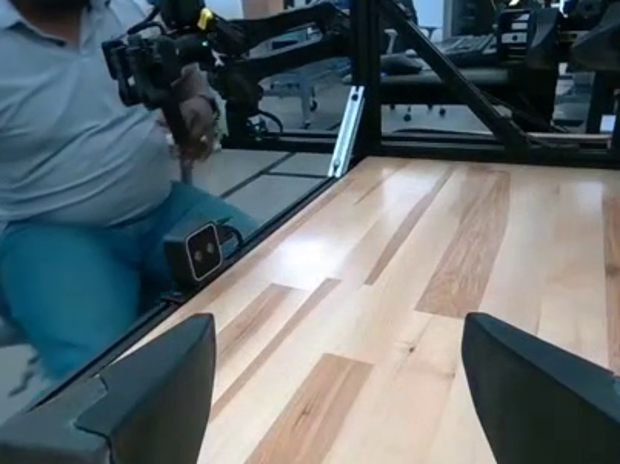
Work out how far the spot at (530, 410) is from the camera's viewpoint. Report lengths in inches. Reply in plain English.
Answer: 3in or so.
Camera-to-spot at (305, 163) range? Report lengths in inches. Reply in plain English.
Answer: It's about 33in away.
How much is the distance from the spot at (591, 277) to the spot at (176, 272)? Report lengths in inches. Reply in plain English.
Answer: Around 14in, point to point.
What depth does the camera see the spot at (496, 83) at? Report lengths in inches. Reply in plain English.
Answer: The depth is 41in.
